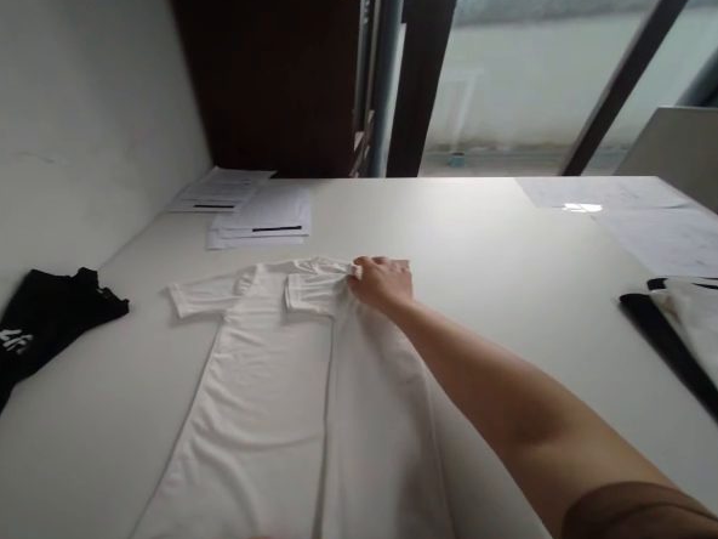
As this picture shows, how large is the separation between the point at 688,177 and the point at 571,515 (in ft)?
6.745

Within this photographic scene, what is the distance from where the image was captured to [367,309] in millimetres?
585

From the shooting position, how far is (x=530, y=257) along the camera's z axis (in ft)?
2.559

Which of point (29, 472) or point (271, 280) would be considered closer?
point (29, 472)

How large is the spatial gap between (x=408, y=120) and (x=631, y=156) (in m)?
0.936

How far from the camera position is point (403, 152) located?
207.7cm

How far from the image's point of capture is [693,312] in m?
0.587

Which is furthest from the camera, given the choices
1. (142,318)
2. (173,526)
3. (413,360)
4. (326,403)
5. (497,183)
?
(497,183)

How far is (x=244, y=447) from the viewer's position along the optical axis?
0.381m

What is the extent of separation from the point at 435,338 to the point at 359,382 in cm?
12.9

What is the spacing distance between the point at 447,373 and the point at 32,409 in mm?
508

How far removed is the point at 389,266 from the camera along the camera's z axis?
1.954 ft

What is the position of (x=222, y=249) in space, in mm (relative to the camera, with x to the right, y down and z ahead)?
(-277, -54, 736)

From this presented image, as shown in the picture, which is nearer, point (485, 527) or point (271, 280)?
point (485, 527)

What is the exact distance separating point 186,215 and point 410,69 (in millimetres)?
1460

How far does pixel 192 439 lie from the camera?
38.1 cm

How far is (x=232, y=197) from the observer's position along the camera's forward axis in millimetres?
957

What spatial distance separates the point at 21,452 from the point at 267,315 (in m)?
0.375

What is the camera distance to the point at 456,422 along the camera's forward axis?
433 millimetres

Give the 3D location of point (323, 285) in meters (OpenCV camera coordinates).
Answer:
(-0.062, 0.037, 0.639)

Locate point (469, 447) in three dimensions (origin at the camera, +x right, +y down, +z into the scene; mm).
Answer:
(112, 246, 407)

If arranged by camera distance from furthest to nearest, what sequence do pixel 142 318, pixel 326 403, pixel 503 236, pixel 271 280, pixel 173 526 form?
pixel 503 236, pixel 271 280, pixel 142 318, pixel 326 403, pixel 173 526

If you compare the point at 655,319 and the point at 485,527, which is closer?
the point at 485,527
